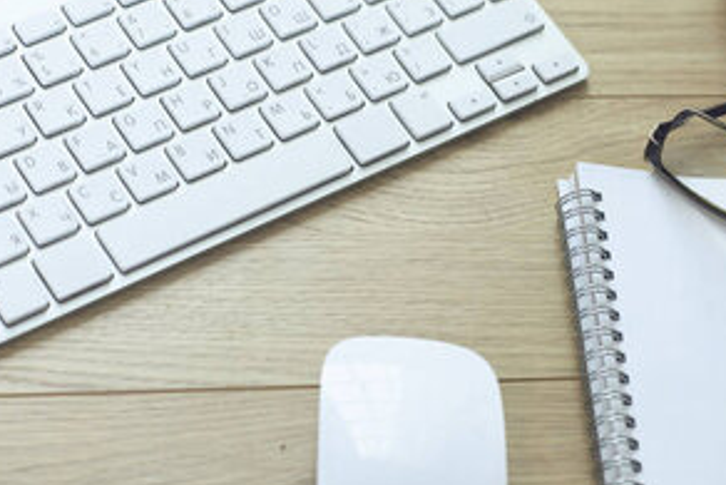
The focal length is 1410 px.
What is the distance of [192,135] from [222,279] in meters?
0.08

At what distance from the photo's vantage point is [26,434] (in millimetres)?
628

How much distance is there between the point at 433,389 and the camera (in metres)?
0.62

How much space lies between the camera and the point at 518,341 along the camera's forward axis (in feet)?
2.26

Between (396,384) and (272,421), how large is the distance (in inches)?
2.6

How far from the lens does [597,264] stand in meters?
0.70

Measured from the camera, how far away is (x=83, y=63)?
721mm

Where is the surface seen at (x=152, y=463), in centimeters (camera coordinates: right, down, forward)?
(-9, 10, 63)

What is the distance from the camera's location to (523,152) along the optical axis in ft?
2.48

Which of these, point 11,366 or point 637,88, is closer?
point 11,366

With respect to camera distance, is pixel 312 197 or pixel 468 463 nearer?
pixel 468 463

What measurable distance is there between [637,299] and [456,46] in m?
0.17

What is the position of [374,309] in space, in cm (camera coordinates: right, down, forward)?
(1, 3, 69)

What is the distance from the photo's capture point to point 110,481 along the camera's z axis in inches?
24.5

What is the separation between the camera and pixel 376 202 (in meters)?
0.72

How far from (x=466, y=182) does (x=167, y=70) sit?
0.16 m

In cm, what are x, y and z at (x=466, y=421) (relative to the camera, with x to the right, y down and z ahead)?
(4, 8, 61)

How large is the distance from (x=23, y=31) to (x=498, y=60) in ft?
0.83

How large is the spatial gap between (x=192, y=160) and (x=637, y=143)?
0.24m

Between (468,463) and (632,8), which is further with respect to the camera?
(632,8)

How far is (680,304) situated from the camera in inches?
27.4
